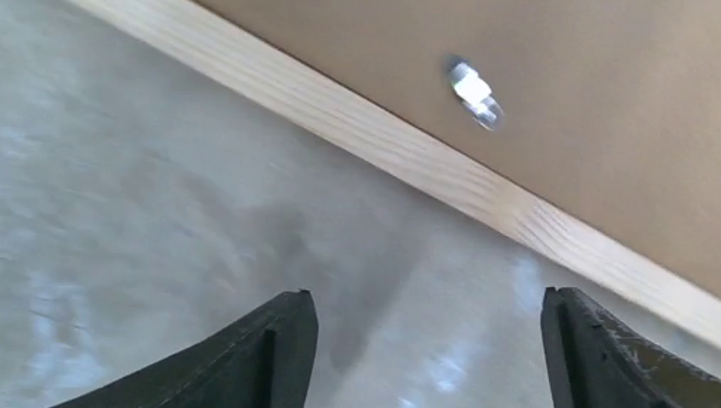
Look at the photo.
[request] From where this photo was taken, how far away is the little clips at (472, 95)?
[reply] 182 mm
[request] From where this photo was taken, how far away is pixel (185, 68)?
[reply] 173 mm
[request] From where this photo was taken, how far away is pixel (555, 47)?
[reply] 181 mm
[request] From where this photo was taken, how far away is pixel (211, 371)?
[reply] 96 mm
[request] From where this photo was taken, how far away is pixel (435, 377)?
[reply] 200 mm
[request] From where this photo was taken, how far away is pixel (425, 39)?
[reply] 177 mm
